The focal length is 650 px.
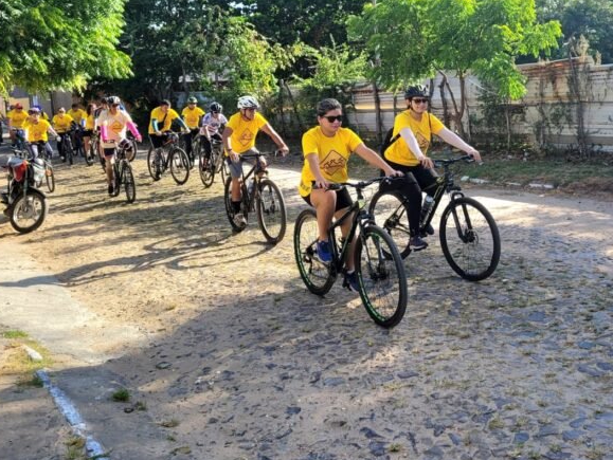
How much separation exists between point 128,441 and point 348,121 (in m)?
19.9

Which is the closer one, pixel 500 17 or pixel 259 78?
pixel 500 17

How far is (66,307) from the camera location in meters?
6.68

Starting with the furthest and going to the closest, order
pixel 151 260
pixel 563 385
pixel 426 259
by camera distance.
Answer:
pixel 151 260 > pixel 426 259 > pixel 563 385

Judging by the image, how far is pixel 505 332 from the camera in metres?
4.81

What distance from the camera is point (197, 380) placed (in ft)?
15.3

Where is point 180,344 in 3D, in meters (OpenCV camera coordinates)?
(-1.00, 0.91, 5.43)

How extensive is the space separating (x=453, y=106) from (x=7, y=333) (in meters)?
14.0

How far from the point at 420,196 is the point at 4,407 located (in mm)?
3919

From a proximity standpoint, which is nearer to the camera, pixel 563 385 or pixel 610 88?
pixel 563 385

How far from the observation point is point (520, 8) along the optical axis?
13.0 meters

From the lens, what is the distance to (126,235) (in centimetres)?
983

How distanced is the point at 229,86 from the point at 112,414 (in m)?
21.1

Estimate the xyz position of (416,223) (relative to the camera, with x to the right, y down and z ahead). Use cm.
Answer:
(109, -6, 639)

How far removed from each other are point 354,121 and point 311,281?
1698 centimetres

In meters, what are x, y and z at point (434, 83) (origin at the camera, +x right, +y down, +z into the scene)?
(3.52, -4.05, 17.45)

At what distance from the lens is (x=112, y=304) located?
22.1 feet

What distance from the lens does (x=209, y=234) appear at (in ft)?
30.9

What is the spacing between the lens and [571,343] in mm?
4509

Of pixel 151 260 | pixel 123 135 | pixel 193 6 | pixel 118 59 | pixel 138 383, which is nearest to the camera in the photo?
pixel 138 383

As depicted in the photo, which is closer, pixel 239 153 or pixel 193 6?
pixel 239 153

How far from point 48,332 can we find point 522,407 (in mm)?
4004

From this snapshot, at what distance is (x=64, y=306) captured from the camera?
22.0ft
